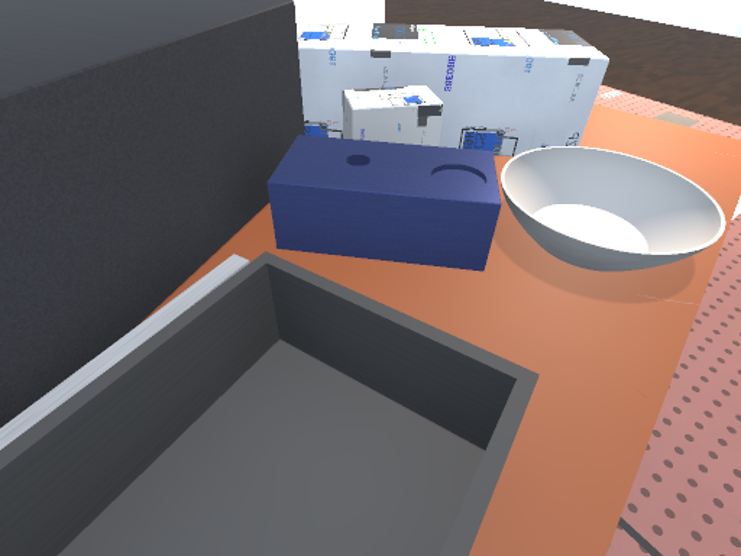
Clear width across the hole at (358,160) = 15mm
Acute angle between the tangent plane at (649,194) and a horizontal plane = 51 degrees
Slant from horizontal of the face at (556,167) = 55 degrees
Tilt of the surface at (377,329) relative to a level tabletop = 90 degrees
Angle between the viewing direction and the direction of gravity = 49 degrees
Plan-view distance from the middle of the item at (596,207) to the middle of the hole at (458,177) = 90mm
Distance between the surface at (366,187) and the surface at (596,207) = 171mm
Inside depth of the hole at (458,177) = 3mm
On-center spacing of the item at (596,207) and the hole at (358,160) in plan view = 145mm
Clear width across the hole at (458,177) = 31mm
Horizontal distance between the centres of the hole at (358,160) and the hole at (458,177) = 58mm
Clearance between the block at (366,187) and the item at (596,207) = 6mm
